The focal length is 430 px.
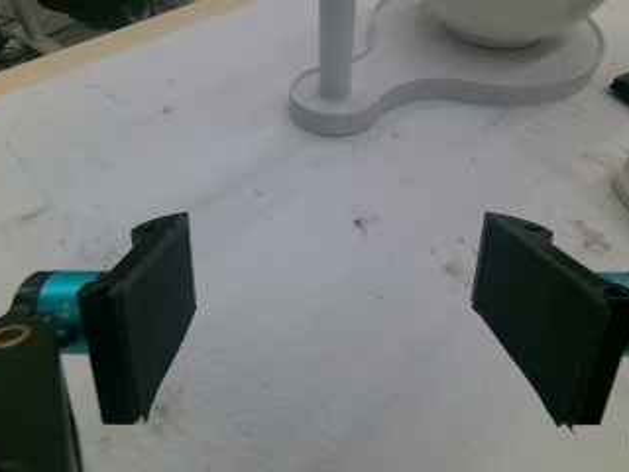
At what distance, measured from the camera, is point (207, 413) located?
0.537ft

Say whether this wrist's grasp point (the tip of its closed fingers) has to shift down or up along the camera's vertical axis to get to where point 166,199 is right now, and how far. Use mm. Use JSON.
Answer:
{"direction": "up", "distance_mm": 28}

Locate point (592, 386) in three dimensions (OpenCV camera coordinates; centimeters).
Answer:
(4.8, 2.6, 7.6)

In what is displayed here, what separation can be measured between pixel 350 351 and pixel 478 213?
106 millimetres

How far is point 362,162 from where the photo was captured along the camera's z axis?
0.254 m

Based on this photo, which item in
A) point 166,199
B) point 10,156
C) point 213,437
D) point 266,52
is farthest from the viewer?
point 266,52

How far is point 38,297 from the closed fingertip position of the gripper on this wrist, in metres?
0.067

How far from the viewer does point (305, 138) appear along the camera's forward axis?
0.267m

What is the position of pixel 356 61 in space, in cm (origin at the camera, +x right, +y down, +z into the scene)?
(2.9, -12.1, 29.8)

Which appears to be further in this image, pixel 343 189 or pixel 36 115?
pixel 36 115

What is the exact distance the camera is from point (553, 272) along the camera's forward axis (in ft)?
0.271

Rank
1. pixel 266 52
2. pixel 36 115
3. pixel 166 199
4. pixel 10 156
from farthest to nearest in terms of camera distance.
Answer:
pixel 266 52 > pixel 36 115 > pixel 10 156 > pixel 166 199

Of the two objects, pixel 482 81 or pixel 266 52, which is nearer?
pixel 482 81

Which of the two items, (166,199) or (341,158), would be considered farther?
(341,158)

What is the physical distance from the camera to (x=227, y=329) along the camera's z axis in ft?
0.609

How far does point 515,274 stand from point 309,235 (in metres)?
0.133

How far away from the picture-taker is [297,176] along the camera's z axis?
0.246 meters

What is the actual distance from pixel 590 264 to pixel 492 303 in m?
0.137

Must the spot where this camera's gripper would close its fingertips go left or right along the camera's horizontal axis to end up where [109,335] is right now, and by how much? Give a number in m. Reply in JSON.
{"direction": "left", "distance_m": 0.040}

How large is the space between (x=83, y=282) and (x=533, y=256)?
0.089 metres

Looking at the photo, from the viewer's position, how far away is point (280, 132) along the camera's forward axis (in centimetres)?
27.0

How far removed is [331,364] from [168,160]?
0.514ft

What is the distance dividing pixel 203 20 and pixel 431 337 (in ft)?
1.062

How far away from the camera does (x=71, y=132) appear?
0.882 feet

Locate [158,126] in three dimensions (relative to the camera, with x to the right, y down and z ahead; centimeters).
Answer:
(-10.2, -7.1, 27.3)

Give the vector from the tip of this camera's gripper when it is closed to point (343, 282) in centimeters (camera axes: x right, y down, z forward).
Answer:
(0.8, 1.4, 8.8)

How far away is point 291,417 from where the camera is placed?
16.4 cm
